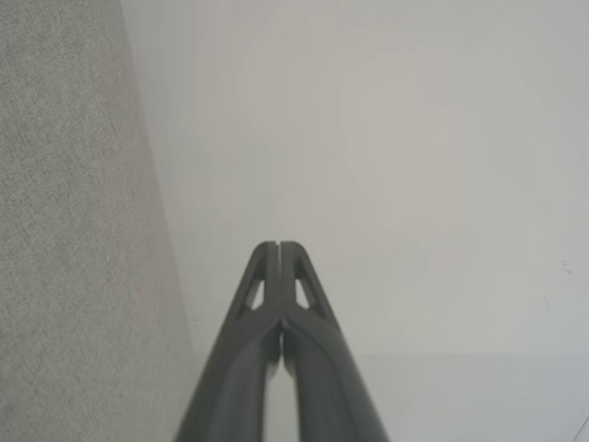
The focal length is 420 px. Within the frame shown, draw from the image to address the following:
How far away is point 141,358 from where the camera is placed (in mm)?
345

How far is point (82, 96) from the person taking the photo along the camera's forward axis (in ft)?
0.844

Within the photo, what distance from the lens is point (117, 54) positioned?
0.319 m

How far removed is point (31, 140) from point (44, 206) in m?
0.034

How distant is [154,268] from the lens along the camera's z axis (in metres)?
0.384

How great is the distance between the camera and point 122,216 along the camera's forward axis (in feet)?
1.032

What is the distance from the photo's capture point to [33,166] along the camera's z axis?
20.7 cm

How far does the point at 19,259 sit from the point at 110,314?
0.103m

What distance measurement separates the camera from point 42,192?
8.38 inches

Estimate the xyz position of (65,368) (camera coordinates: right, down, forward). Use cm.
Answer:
(-13.0, 8.4, 23.1)

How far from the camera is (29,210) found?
0.202 m

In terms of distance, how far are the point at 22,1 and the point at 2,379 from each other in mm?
184

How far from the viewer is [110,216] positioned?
293 millimetres

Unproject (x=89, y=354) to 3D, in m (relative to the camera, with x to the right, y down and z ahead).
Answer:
(-0.129, 0.084, 0.258)

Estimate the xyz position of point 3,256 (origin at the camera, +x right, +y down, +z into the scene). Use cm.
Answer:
(-13.3, 1.6, 18.4)
